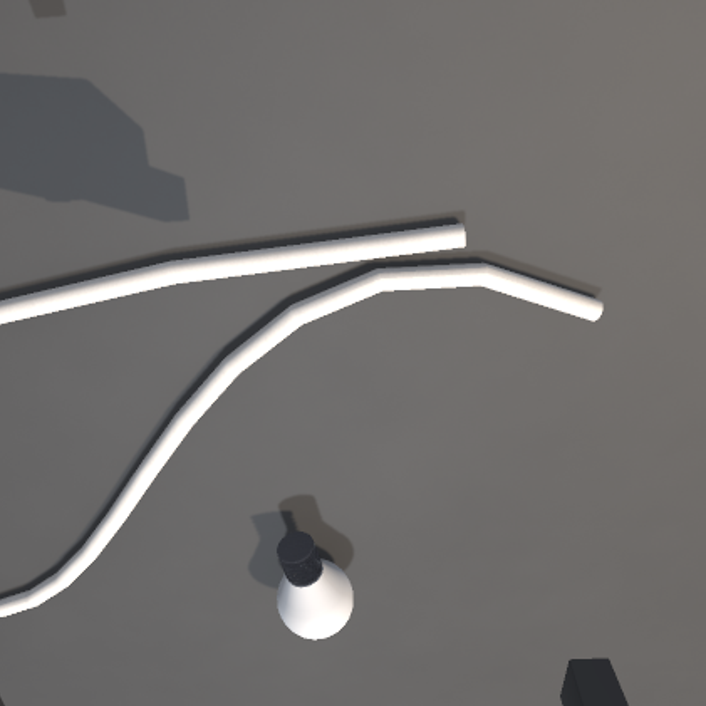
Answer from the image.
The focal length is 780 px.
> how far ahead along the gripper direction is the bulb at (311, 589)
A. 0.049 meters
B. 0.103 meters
B.
